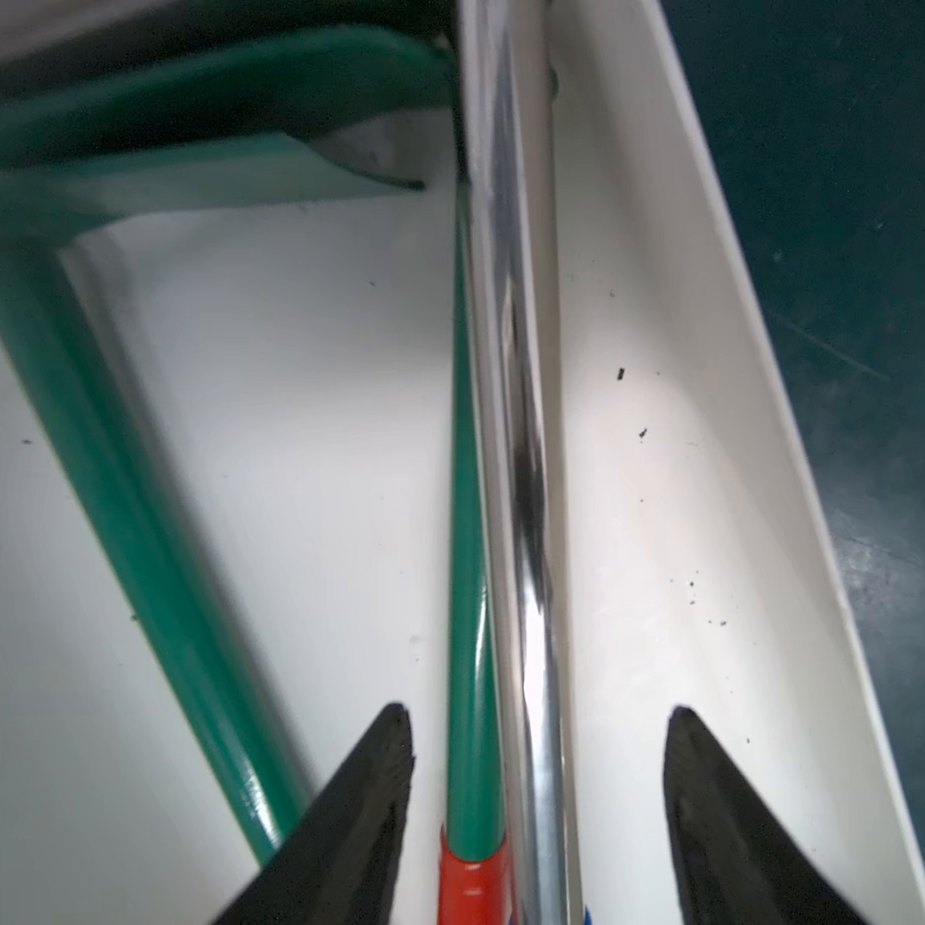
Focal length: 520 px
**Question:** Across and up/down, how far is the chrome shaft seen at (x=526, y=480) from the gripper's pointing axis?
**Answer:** Left: 0.2cm and up: 2.9cm.

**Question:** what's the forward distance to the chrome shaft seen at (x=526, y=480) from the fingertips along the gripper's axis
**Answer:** About 3.9cm.

